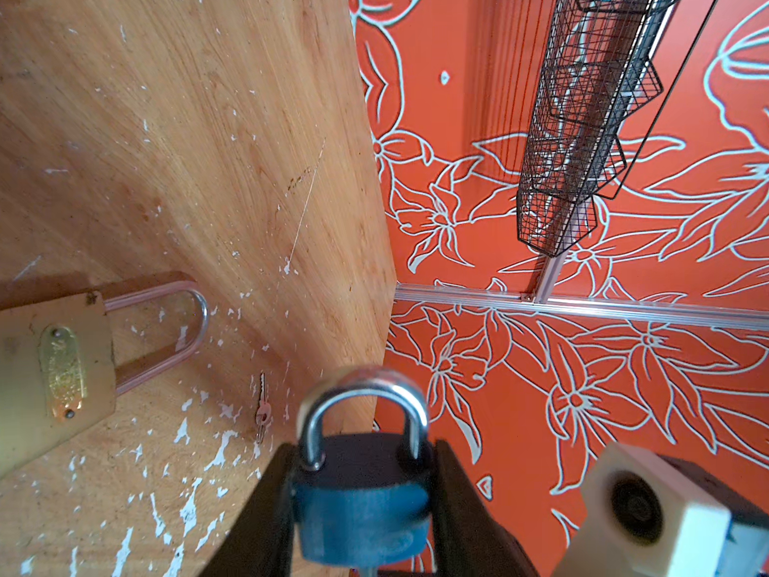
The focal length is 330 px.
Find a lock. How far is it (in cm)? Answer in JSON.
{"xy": [360, 476], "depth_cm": 8.0}
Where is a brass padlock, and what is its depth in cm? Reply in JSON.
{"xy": [33, 363], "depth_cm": 12.5}
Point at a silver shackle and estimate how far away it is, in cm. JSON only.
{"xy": [373, 380], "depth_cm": 7.2}
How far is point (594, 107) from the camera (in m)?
0.507
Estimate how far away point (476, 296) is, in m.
0.958
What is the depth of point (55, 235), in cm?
14.3
